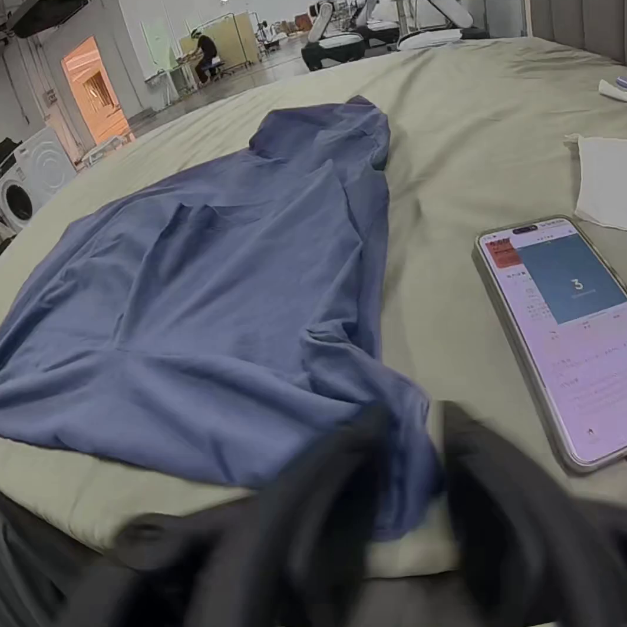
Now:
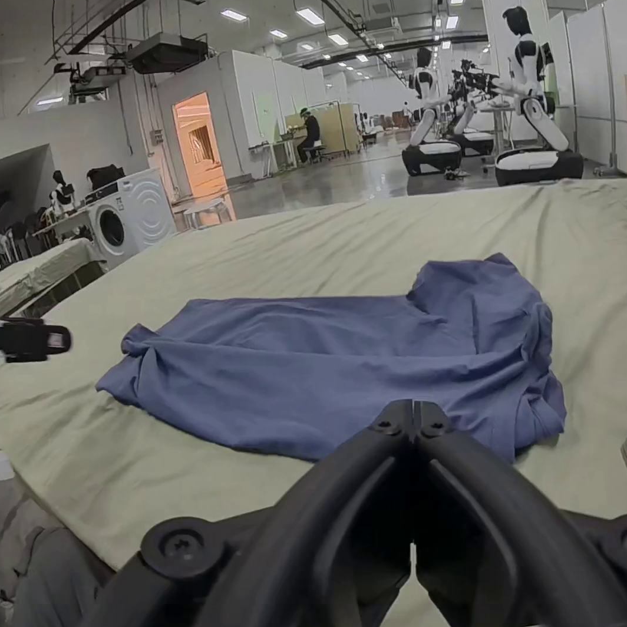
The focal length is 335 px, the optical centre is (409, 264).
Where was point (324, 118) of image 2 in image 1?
[220, 33]
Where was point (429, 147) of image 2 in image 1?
[329, 40]
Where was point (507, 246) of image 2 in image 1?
[372, 92]
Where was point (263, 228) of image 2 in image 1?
[145, 142]
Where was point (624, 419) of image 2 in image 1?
[479, 221]
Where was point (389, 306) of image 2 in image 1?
[230, 161]
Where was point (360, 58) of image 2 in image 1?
out of view
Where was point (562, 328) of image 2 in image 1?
[416, 145]
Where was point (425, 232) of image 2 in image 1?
[292, 99]
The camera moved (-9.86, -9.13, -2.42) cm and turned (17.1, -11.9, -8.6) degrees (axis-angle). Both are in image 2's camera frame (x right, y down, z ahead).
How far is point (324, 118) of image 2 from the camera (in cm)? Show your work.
In image 1: (220, 33)
Lens distortion: too large to triangulate
Estimated depth ≈ 737.4 cm
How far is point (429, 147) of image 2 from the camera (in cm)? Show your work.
In image 1: (329, 40)
Lens distortion: too large to triangulate
Estimated depth ≈ 386.7 cm
